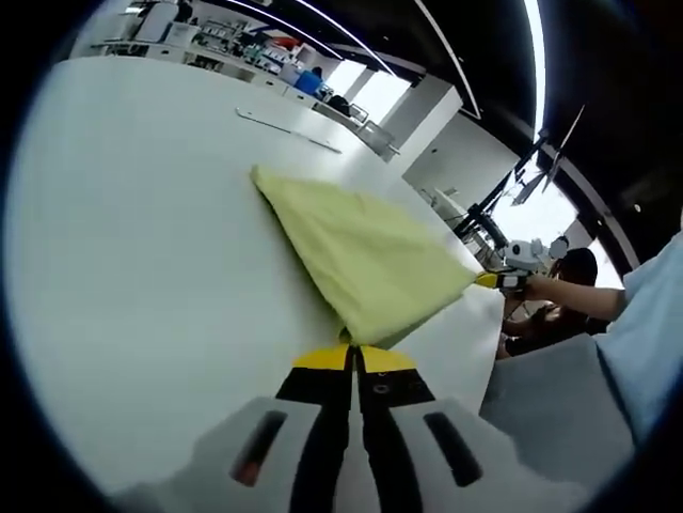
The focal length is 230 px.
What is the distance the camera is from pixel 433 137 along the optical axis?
4.130 metres

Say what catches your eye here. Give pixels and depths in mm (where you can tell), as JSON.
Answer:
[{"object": "white table", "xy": [128, 257]}, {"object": "pale yellow garment", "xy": [359, 257], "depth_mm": 213}, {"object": "tabletop", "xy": [288, 126], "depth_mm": 447}]

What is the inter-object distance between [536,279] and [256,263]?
52.9cm

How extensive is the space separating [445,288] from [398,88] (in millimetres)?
6043

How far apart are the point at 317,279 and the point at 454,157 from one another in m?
5.219

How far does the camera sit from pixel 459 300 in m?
0.329

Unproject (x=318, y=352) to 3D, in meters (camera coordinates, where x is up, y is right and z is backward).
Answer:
(-0.052, -0.017, -0.106)

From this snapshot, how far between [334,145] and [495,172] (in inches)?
187.06

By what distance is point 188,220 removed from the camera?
12.5 cm

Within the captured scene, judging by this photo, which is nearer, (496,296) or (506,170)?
(496,296)

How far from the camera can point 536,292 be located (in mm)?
371

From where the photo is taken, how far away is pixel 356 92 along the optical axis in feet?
17.010

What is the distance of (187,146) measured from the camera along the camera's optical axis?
174 mm

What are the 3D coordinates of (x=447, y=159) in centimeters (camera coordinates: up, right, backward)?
(203.4, 213.6, -443.8)

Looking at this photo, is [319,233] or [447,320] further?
[447,320]

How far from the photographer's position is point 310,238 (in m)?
0.183

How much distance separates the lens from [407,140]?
3847mm

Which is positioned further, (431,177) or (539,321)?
(431,177)
